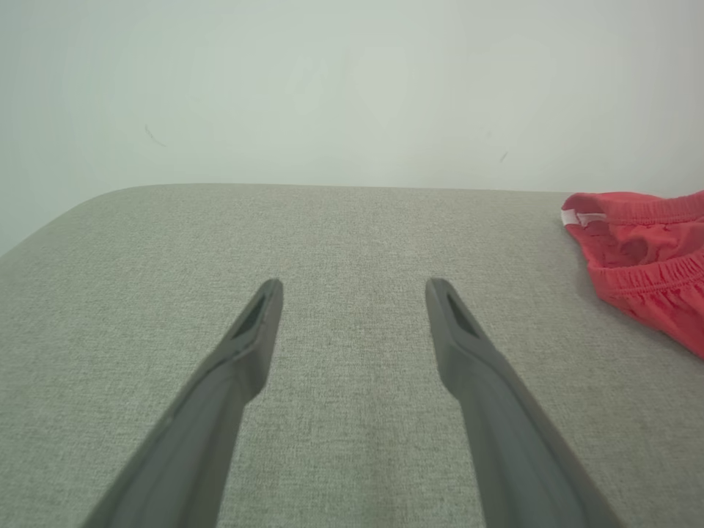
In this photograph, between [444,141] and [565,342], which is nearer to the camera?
[565,342]

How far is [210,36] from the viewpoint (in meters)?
0.528

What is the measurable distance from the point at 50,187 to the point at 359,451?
77.4 cm

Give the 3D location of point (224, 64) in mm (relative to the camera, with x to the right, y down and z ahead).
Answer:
(-196, -308, 548)

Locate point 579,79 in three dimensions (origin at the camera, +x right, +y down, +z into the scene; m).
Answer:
(0.358, -0.291, 0.554)

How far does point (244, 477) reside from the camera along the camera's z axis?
159 mm

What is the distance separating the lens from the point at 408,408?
18.9cm

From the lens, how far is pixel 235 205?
391 mm

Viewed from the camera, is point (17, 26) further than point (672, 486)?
Yes

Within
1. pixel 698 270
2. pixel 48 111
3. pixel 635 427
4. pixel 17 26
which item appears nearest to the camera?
pixel 635 427

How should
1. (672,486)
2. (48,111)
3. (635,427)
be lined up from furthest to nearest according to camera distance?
(48,111), (635,427), (672,486)

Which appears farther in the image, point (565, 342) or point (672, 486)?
point (565, 342)

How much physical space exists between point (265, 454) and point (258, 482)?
0.013 meters

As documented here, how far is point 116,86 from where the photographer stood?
560mm

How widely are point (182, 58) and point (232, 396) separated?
2.060 feet

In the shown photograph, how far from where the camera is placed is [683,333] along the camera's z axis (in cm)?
21.3

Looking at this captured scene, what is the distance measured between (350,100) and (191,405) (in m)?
0.585

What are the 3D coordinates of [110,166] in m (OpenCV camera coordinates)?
(-0.431, -0.174, 0.626)

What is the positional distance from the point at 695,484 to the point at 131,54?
2.511ft

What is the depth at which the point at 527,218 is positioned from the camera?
37.1 cm

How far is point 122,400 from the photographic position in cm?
18.8

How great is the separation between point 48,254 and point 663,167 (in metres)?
0.909

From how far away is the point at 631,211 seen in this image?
262 millimetres
